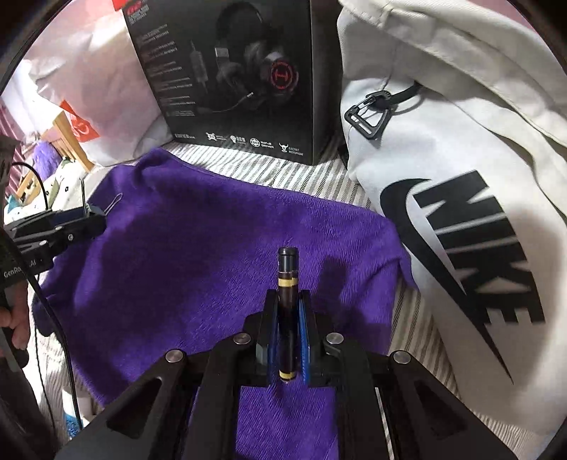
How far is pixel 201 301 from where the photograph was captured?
154 mm

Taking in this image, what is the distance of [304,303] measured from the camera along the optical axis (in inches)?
4.04

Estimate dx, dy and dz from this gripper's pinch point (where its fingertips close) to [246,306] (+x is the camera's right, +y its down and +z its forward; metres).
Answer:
(-0.031, 0.011, 0.020)

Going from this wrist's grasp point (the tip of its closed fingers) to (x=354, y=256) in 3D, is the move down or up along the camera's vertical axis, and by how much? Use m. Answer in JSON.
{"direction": "up", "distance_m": 0.026}

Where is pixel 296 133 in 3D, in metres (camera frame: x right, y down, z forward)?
(0.008, -0.103, 0.190)

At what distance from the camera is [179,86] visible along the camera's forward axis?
17.3 centimetres

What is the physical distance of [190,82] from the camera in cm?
16.7

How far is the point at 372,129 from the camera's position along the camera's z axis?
12.5 cm

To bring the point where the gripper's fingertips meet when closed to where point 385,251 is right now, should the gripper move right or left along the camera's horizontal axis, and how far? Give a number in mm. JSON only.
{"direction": "right", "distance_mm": 58}

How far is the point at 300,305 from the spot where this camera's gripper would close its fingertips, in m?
0.026

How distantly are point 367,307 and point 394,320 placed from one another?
0.138 ft

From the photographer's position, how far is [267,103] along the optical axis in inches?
6.67

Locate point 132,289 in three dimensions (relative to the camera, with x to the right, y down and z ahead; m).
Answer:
(-0.145, 0.045, 0.161)

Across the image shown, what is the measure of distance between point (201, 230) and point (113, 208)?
0.489 ft

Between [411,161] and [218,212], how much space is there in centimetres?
15.5

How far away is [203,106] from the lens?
0.194m

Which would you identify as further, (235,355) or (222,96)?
(222,96)

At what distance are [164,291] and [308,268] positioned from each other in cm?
12.1

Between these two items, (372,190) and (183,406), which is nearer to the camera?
(183,406)

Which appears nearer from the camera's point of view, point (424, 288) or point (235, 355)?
point (235, 355)

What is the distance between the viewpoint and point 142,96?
7.51 inches

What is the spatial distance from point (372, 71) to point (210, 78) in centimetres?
14.8

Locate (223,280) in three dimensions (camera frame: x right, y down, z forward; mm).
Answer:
(-50, 31, 161)

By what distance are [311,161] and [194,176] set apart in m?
0.118

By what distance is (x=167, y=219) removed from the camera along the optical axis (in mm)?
194

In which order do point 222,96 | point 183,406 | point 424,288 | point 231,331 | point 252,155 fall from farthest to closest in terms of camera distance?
1. point 252,155
2. point 222,96
3. point 231,331
4. point 424,288
5. point 183,406

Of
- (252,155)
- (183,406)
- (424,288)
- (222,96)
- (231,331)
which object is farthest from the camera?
(252,155)
